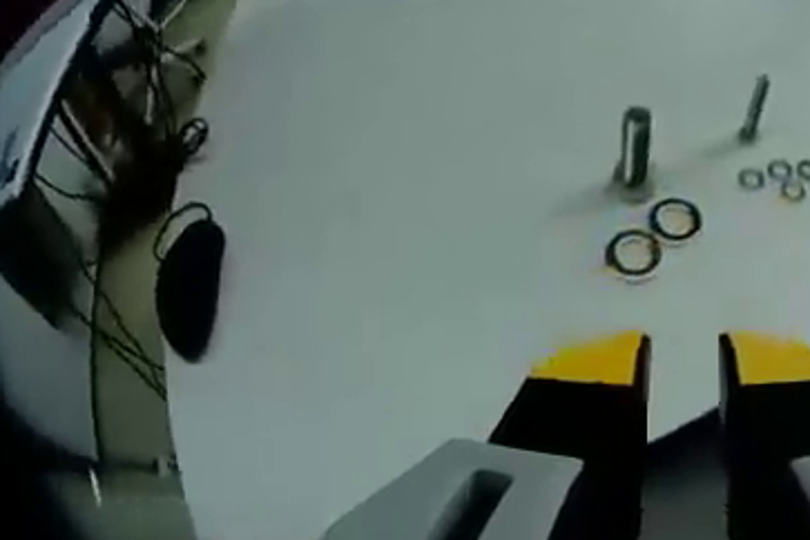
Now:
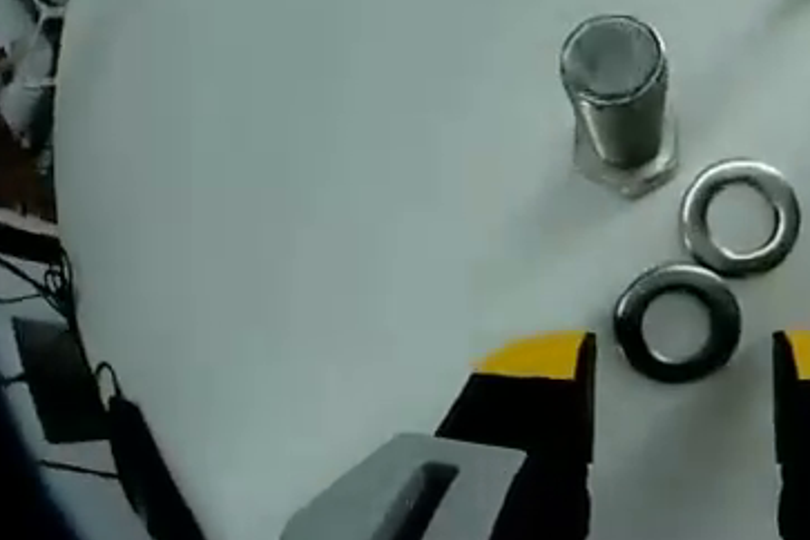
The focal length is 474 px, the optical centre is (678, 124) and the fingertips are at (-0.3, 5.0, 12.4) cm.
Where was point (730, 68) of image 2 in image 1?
[685, 164]
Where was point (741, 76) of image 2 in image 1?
[689, 169]
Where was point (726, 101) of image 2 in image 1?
[680, 176]
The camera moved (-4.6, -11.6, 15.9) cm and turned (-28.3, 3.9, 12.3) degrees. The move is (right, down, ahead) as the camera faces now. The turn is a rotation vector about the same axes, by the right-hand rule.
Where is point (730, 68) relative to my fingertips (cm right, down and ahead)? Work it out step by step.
Same point in image 1: (685, 164)
Lens distortion: small
Without the rotation = (685, 164) rotated by (28.3, -3.9, -12.3) degrees = (634, -79)
Shift in y = -79 - 68 = -147 px
Pixels from centre = -79 - 124 = -203 px
Depth = (focal length × move down - pixels from centre × move ahead) / shift = (474 × (-11.6) - (-203) × 15.9) / (-147) = (-5498.4 - (-3227.7)) / (-147) = -2270.7 / (-147) = 15.4 cm
Right of the camera = (x - centre x) × depth / focal length = (730 - 678) × 15.4 / 474 = 1.7 cm
Down from the camera = (y - centre y) × depth / focal length = (68 - 124) × 15.4 / 474 = -1.8 cm
Offset = (right, down, depth) - fingertips = (1.7, -1.8, 15.4) - (-0.3, 5.0, 12.4) = (2.0, -6.8, 3.0) cm
Between the fingers? no
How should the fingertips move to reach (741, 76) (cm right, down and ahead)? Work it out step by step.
Same point in image 1: (689, 169)
Lens distortion: small
Without the rotation = (689, 169) rotated by (28.3, -3.9, -12.3) degrees = (639, -74)
Shift in y = -74 - 76 = -150 px
Pixels from centre = -74 - 124 = -198 px
Depth = (focal length × move down - pixels from centre × move ahead) / shift = (474 × (-11.6) - (-198) × 15.9) / (-150) = (-5498.4 - (-3148.2)) / (-150) = -2350.2 / (-150) = 15.7 cm
Right of the camera = (x - centre x) × depth / focal length = (741 - 678) × 15.7 / 474 = 2.1 cm
Down from the camera = (y - centre y) × depth / focal length = (76 - 124) × 15.7 / 474 = -1.6 cm
Offset = (right, down, depth) - fingertips = (2.1, -1.6, 15.7) - (-0.3, 5.0, 12.4) = (2.4, -6.6, 3.3) cm
Between the fingers? no
